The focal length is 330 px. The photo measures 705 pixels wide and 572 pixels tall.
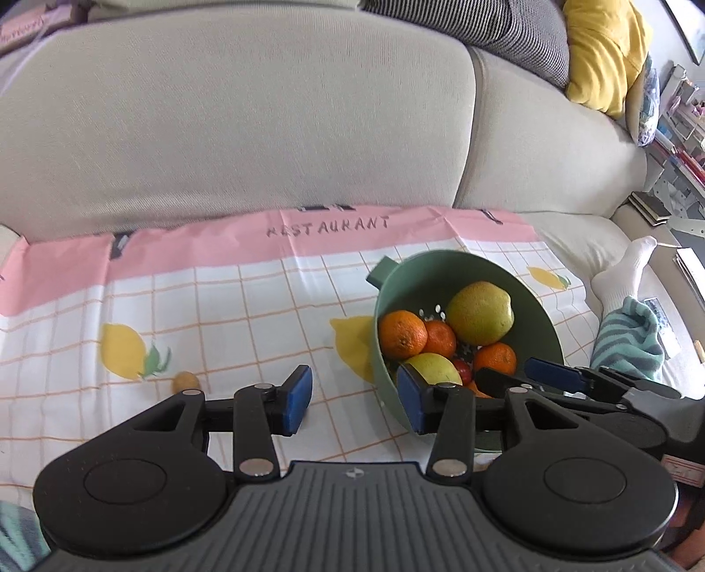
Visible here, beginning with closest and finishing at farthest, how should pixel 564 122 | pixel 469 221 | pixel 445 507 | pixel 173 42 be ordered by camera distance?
pixel 445 507 < pixel 173 42 < pixel 469 221 < pixel 564 122

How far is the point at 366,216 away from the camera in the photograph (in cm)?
44.1

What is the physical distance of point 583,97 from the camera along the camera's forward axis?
0.522 metres

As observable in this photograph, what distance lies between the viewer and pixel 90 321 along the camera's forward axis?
25.4 cm

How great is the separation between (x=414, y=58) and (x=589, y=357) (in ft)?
1.663

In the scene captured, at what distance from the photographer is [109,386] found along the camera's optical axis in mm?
226

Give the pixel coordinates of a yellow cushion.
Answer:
(604,53)

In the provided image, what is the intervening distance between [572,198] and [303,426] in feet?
2.650

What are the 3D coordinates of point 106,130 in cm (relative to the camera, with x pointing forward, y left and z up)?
(28.0, 30.5, 20.2)

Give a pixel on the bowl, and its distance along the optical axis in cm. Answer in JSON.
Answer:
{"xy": [441, 269], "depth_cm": 32.0}

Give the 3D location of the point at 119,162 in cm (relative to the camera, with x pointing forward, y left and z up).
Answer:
(30.9, 29.4, 16.6)

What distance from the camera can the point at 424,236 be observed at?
436 millimetres

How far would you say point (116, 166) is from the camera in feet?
1.019

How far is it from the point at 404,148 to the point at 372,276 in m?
0.288

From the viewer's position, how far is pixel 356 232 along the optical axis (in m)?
0.418

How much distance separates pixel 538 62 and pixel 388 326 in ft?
2.037

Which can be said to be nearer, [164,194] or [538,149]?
[164,194]

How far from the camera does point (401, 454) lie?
26.1cm

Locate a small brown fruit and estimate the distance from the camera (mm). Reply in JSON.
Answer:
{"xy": [185, 381], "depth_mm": 236}

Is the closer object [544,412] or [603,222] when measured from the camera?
[544,412]
